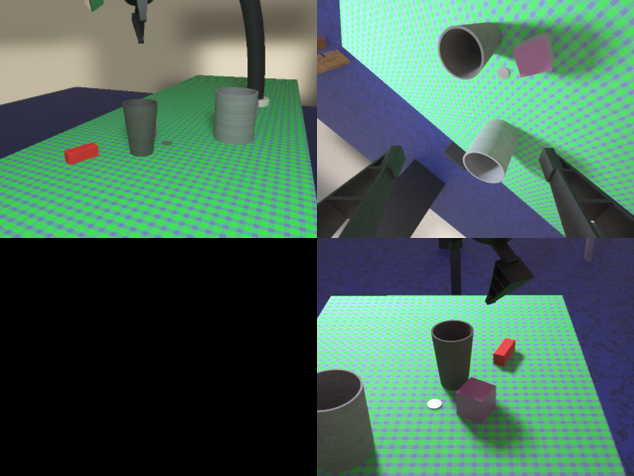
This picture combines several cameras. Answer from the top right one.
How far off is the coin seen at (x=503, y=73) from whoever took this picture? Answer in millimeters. From where the picture was taken, the coin seen at (x=503, y=73) is about 308 millimeters away.
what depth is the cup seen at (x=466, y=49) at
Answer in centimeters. In camera coordinates, the cup seen at (x=466, y=49) has a depth of 27.1 centimeters.
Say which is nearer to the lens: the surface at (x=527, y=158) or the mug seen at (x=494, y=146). Out of the surface at (x=527, y=158) and the mug seen at (x=494, y=146), closest to the camera is the mug seen at (x=494, y=146).
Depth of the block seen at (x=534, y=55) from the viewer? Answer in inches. Looking through the camera, the block seen at (x=534, y=55) is about 9.0 inches away.
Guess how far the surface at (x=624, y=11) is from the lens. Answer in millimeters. In camera coordinates, the surface at (x=624, y=11) has a depth of 201 millimeters.
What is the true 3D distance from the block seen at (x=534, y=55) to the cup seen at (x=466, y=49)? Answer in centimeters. The actual distance between the block seen at (x=534, y=55) and the cup seen at (x=466, y=49) is close to 10.7 centimeters.
